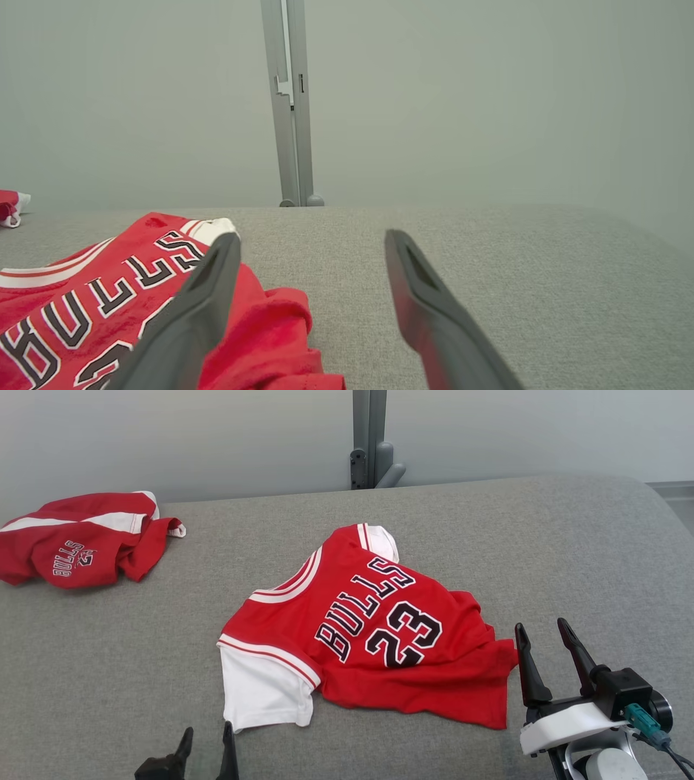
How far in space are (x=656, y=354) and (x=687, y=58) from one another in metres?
0.596

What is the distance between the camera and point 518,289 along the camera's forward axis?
1.082 ft

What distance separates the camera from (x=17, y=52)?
0.600 metres

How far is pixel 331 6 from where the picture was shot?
0.593 m

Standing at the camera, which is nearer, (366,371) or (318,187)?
(366,371)

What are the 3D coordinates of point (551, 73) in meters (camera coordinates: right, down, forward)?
(0.331, -0.197, 0.642)

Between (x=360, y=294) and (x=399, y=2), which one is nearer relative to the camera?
(x=360, y=294)

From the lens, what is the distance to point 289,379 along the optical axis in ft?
0.560

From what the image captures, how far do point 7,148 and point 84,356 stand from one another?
2.428 feet

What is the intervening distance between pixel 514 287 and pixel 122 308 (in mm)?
321

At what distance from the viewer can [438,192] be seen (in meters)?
0.719

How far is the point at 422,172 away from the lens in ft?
2.306

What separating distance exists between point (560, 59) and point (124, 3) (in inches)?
28.58

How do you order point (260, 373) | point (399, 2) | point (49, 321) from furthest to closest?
point (399, 2) > point (49, 321) > point (260, 373)

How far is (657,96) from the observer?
2.167 ft

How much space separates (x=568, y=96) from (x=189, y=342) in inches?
28.94

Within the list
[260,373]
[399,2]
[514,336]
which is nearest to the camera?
[260,373]

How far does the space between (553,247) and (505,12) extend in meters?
0.395

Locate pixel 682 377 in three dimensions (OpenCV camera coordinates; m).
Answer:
(0.226, 0.123, 0.258)

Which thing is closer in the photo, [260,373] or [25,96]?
[260,373]

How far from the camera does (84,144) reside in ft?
2.207

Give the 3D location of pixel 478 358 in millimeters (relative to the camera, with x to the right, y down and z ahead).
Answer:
(25, 31, 71)

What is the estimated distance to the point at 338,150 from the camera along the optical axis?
68.3 cm
